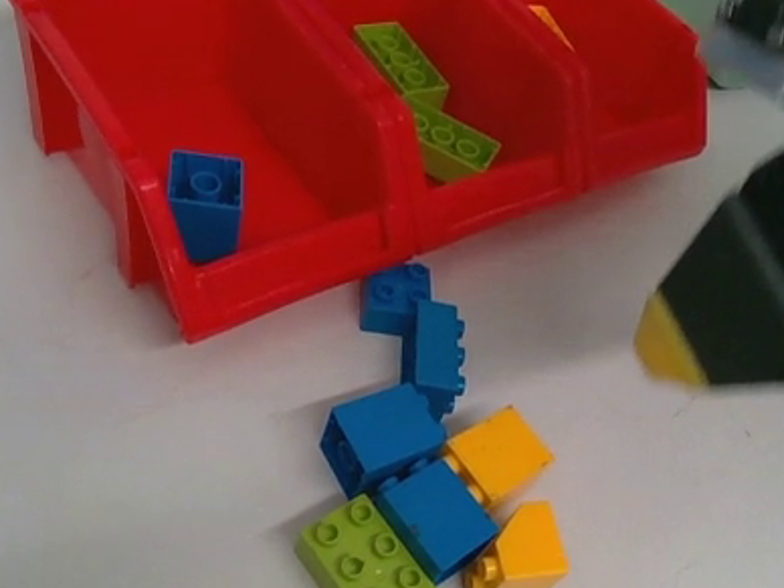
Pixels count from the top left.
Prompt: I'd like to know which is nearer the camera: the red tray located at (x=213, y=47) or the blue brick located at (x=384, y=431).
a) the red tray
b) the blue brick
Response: b)

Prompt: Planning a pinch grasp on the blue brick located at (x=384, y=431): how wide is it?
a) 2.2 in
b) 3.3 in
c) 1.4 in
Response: c)

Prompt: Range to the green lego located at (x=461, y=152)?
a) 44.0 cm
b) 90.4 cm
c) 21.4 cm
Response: a)

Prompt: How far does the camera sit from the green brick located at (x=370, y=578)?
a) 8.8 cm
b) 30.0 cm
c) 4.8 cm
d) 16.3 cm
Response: b)

